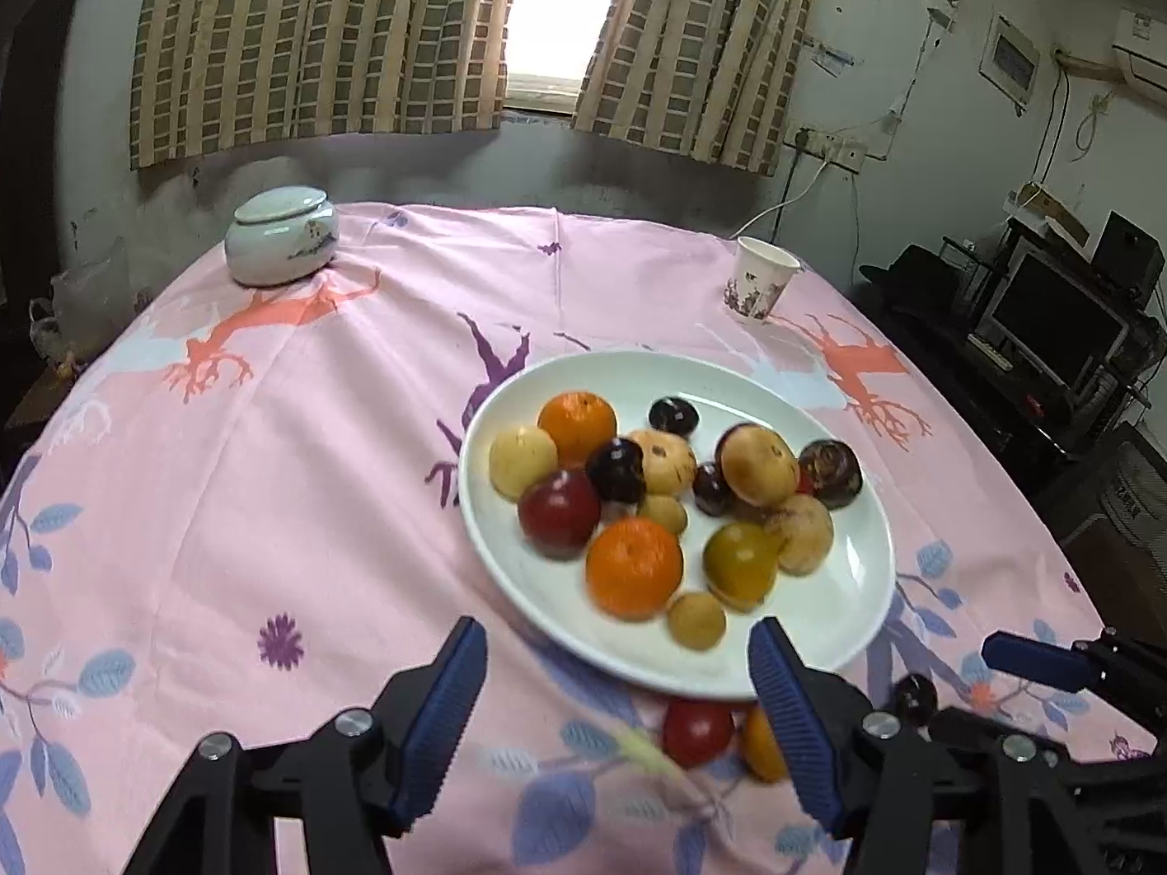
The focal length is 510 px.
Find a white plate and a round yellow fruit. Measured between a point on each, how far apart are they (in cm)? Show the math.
White plate: pixel (835, 630), depth ≈ 24.5 cm
Round yellow fruit: pixel (523, 463), depth ≈ 25.2 cm
Offset across the image ≈ 18.5 cm
Depth offset = 25.2 - 24.5 = 0.7 cm
Total distance = sqrt(offset across the image^2 + depth offset^2) = sqrt(18.5^2 + 0.7^2) = 18.5 cm
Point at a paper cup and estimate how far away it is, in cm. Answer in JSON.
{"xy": [759, 287], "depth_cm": 48.4}
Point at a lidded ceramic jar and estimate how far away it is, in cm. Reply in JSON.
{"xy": [282, 234], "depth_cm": 37.7}
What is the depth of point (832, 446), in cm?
31.1
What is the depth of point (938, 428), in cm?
43.7
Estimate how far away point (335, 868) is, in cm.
4.3
